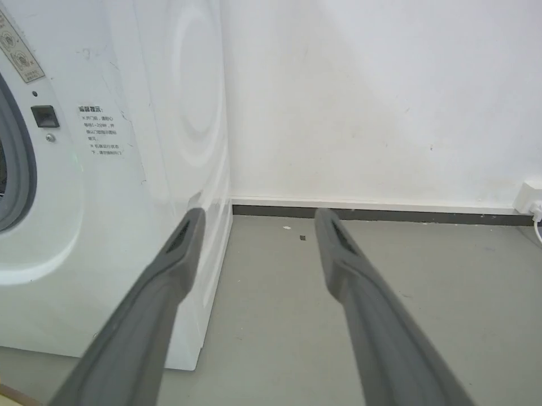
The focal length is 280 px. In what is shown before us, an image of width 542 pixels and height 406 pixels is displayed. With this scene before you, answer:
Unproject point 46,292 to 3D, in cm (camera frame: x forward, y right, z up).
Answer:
(38.2, -32.9, -13.2)

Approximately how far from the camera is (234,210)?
0.914 metres

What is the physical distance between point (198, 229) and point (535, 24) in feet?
2.995

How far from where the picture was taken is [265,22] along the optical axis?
635 millimetres

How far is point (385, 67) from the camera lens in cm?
68.2

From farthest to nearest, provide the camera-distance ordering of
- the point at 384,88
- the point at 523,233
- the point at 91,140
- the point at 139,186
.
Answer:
the point at 523,233 → the point at 384,88 → the point at 139,186 → the point at 91,140

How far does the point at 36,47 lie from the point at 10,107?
0.301 feet

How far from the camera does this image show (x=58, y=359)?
514 mm

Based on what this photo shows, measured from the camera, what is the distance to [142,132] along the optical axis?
0.263m

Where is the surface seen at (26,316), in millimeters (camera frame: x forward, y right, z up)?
(425, -404, -188)

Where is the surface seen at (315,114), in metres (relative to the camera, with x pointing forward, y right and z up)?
(0.744, 0.116, 0.235)

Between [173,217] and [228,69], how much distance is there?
1.601 ft

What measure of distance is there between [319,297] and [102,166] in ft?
1.830

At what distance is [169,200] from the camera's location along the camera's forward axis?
1.118ft

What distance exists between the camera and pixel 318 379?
51.9 centimetres

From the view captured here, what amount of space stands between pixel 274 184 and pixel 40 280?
0.618 meters

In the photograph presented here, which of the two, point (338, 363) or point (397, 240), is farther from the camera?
point (397, 240)

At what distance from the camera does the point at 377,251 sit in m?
0.802

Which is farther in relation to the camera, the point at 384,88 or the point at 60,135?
the point at 384,88

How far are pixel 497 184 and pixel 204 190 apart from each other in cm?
85.6

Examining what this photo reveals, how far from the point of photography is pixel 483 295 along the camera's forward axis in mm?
683

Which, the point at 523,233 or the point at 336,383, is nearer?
the point at 336,383

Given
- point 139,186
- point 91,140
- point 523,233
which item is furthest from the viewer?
point 523,233
